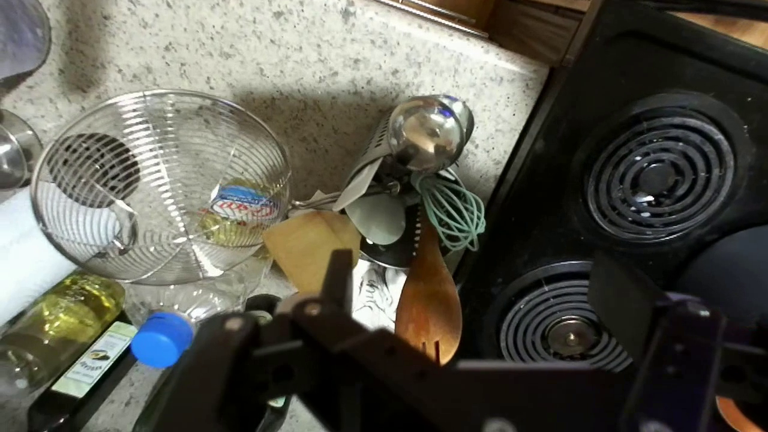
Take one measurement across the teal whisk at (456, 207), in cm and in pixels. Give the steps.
True size ~ 4.6 cm
Opposite edges: (430, 221), (478, 197)
Size in pixels = sqrt((478 - 430)**2 + (221 - 197)**2) = 54 px
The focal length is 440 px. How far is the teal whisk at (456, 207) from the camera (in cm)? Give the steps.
Depth = focal length * true size / size in pixels = 440 * 4.6 / 54 = 37.5 cm
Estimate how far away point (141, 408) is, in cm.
63.8
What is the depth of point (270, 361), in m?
0.11
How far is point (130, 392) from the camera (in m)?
0.65
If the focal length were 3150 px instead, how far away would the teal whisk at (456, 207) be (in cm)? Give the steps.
Depth = focal length * true size / size in pixels = 3150 * 4.6 / 54 = 268.3 cm
